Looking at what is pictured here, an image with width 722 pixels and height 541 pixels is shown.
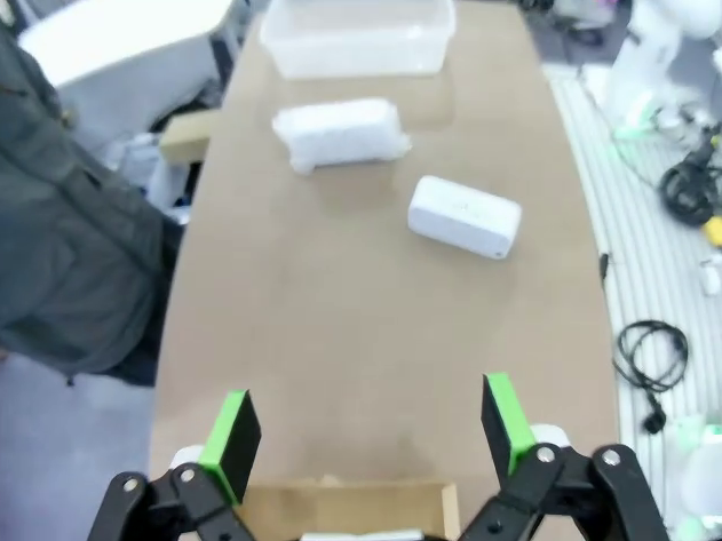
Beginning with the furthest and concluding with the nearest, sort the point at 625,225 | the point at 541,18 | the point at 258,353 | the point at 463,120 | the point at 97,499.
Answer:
1. the point at 541,18
2. the point at 97,499
3. the point at 625,225
4. the point at 463,120
5. the point at 258,353

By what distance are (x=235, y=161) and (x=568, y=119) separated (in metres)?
0.686

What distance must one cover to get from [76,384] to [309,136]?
5.183 feet

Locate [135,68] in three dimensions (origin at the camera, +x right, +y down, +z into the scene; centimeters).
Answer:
(-152.9, -137.7, 230.2)

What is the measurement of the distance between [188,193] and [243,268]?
1.283m

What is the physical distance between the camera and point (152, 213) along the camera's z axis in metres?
0.677

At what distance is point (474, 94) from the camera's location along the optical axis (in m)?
0.651

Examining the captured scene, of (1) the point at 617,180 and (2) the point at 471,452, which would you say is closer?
(2) the point at 471,452

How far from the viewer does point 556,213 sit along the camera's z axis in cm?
55.0

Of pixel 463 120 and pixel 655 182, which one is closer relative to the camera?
pixel 463 120

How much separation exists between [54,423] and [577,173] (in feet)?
6.567

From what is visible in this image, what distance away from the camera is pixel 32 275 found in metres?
0.429

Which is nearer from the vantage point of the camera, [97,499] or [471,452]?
[471,452]

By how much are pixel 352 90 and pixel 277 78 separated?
0.500 feet

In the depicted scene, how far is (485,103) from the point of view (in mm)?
640

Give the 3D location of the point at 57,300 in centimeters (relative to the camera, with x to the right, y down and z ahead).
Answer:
(-42.7, 4.0, 47.6)

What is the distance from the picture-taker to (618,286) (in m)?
0.632

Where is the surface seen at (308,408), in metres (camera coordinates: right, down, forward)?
(-0.063, 0.164, 0.474)

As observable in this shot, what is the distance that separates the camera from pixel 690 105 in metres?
0.790

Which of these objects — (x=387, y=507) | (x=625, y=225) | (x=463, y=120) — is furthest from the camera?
(x=625, y=225)

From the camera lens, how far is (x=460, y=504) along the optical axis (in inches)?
16.17

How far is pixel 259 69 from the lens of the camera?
2.386 feet

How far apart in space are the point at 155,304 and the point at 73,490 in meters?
1.305
